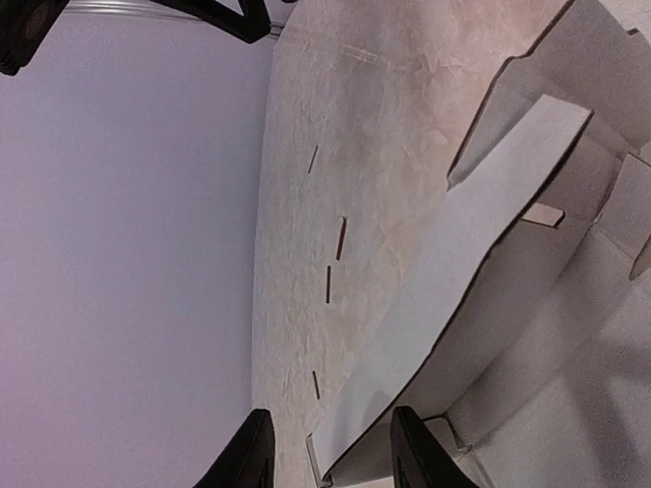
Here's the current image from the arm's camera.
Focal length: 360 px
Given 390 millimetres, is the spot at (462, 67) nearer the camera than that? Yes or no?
Yes
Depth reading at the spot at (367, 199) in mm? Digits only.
283
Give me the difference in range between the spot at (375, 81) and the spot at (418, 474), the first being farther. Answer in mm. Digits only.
221
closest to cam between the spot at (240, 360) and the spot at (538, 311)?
spot at (538, 311)
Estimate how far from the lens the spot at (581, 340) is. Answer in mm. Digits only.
113
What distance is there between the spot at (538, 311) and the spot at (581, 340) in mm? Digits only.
24
